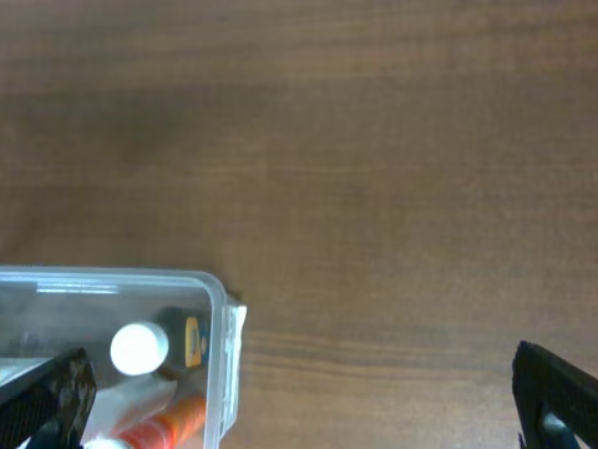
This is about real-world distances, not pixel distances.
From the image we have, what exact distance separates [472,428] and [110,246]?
1.140ft

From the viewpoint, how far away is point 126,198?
38.7 centimetres

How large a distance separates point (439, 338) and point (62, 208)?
36.8 centimetres

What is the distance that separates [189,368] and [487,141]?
0.326m

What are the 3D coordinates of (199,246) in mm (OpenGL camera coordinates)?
(-91, -20, -368)

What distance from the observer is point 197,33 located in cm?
42.4

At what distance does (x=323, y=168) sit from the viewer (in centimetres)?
37.4

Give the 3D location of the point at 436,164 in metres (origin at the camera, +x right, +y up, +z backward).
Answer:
(0.123, 0.054, -0.364)

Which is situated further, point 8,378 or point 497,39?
point 497,39

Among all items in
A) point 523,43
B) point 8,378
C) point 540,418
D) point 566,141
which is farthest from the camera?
point 523,43

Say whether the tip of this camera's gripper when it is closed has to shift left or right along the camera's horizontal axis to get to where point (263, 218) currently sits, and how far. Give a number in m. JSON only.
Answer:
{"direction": "left", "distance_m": 0.030}

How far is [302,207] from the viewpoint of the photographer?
14.45 inches

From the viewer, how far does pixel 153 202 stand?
0.383 m

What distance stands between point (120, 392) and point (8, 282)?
0.203 meters

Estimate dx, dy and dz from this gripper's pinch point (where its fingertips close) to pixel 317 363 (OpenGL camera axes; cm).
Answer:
(1.8, -8.0, -24.0)

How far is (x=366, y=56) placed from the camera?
0.397 metres

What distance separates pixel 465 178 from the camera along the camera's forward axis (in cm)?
35.9

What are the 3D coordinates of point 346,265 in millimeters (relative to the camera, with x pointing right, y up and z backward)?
(41, -35, -351)

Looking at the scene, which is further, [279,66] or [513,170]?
[279,66]

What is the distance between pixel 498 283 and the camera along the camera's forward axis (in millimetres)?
336

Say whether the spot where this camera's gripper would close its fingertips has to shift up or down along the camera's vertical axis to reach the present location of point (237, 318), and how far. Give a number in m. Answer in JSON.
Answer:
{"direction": "down", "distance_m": 0.043}

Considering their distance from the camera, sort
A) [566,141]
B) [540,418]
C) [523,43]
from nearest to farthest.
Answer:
1. [540,418]
2. [566,141]
3. [523,43]

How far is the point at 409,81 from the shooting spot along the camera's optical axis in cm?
38.6

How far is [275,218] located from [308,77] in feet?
0.478

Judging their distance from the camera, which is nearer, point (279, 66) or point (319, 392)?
point (319, 392)

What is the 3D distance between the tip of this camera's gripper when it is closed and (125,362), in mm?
179

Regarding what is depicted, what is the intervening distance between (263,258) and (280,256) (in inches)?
0.62
